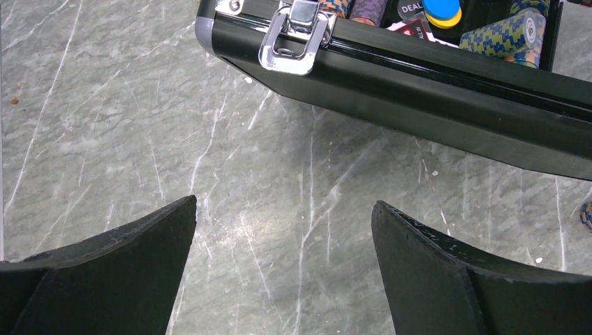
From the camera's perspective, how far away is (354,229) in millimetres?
342

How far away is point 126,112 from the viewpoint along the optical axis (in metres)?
0.385

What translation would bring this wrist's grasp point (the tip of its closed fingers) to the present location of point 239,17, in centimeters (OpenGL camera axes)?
(-2.2, 9.5, -0.4)

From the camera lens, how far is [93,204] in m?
0.358

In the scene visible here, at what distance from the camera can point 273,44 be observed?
141mm

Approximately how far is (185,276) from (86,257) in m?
0.287

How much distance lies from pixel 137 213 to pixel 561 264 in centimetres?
48.2

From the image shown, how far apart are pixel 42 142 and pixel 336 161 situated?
0.372 meters

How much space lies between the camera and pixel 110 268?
81 millimetres

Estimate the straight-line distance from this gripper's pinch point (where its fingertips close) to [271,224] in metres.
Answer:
0.203

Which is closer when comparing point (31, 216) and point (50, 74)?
point (31, 216)

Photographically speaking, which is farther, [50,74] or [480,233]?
[50,74]

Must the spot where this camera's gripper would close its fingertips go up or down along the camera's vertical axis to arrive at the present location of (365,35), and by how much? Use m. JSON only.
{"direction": "up", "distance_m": 0.080}

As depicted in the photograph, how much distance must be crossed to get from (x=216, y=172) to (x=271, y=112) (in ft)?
0.332

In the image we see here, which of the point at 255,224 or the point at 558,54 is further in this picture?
the point at 558,54

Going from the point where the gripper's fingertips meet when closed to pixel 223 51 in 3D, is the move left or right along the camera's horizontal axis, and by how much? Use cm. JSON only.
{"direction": "left", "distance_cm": 3.2}

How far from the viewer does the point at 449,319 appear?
0.243 ft

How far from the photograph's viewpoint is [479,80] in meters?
0.132

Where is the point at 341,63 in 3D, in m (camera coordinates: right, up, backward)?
(0.022, 0.051, -0.145)

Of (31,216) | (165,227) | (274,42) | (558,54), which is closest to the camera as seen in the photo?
(165,227)

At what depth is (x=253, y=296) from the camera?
12.94 inches

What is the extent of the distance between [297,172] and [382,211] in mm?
231

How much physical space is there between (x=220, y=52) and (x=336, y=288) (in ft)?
0.879

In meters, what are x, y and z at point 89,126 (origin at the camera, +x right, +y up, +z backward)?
(-0.263, 0.055, -0.382)

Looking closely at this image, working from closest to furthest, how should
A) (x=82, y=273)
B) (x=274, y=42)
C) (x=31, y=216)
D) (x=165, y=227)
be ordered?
1. (x=82, y=273)
2. (x=165, y=227)
3. (x=274, y=42)
4. (x=31, y=216)

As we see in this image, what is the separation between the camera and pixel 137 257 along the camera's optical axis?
94 millimetres

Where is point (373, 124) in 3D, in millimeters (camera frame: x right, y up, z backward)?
(96, 55, -371)
